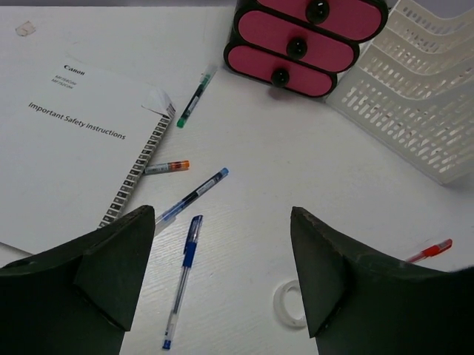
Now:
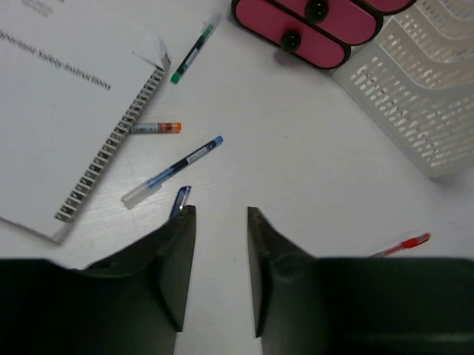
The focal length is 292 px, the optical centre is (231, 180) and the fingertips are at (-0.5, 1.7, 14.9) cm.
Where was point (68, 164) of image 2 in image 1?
[92, 206]
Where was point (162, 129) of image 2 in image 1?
[172, 167]
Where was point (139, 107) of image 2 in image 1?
[150, 150]
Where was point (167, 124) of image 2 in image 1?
[176, 163]
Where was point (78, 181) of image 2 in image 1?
[101, 219]
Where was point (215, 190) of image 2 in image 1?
[226, 217]
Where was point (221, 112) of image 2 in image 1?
[225, 147]
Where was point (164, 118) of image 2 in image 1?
[173, 158]
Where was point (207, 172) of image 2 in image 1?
[217, 201]
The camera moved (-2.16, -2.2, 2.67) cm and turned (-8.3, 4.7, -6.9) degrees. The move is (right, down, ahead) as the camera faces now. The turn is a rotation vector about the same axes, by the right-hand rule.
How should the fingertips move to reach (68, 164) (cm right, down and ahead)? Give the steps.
In image 1: (92, 206)
Lens distortion: small
Corrected for the turn = (92, 206) rotated by (8.3, -4.7, 6.9) degrees = (61, 145)
Disparity in y = 145 − 164 = -19 px
Pixels from centre = 145 − 180 = -35 px
Depth = (focal length × move down − pixels from centre × move ahead) ÷ disparity = (292 × (-2.2) − (-35) × 2.67) ÷ (-19) = (-642.4 − (-93.45)) ÷ (-19) = -548.95 ÷ (-19) = 28.9 cm
Right of the camera ≈ -16.4 cm
Down from the camera ≈ -1.6 cm
Offset = (right, down, depth) − fingertips = (-16.4, -1.6, 28.9) − (-0.5, 1.7, 14.9) = (-15.9, -3.3, 14.0) cm
If I closed now, would that point be between the fingertips? no
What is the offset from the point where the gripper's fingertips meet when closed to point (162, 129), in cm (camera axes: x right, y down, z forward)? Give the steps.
In image 1: (172, 167)
Lens distortion: small
Corrected for the turn = (172, 167) rotated by (8.3, -4.7, 6.9) degrees = (150, 115)
Disparity in y = 115 − 129 = -14 px
Pixels from centre = 115 − 180 = -65 px
Depth = (focal length × move down − pixels from centre × move ahead) ÷ disparity = (292 × (-2.2) − (-65) × 2.67) ÷ (-14) = (-642.4 − (-173.55)) ÷ (-14) = -468.85 ÷ (-14) = 33.5 cm
Right of the camera = (x − centre x) × depth ÷ focal length = (162 − 231) × 33.5 ÷ 292 = -7.9 cm
Down from the camera = (y − centre y) × depth ÷ focal length = (129 − 180) × 33.5 ÷ 292 = -5.9 cm
Offset = (right, down, depth) − fingertips = (-7.9, -5.9, 33.5) − (-0.5, 1.7, 14.9) = (-7.4, -7.6, 18.6) cm
If I closed now, would that point be between the fingertips? no
